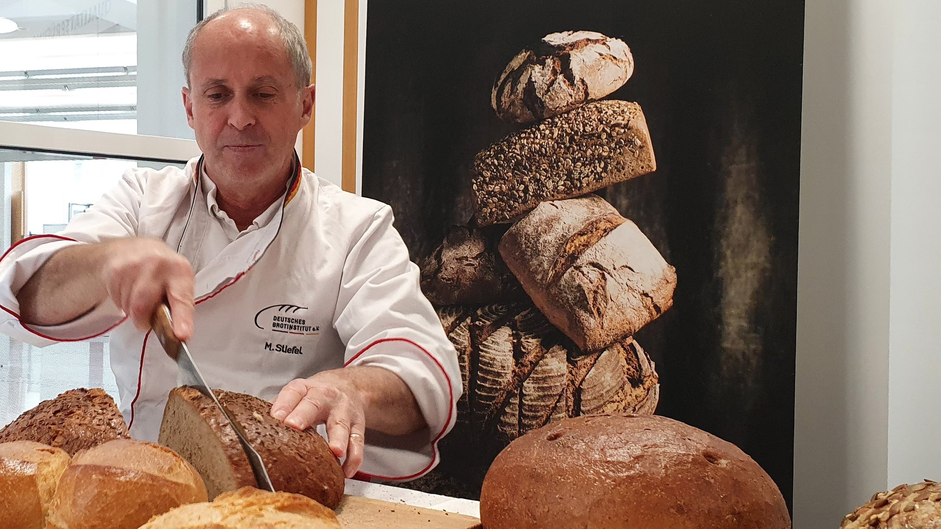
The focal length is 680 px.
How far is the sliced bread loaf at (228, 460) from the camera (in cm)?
83.9
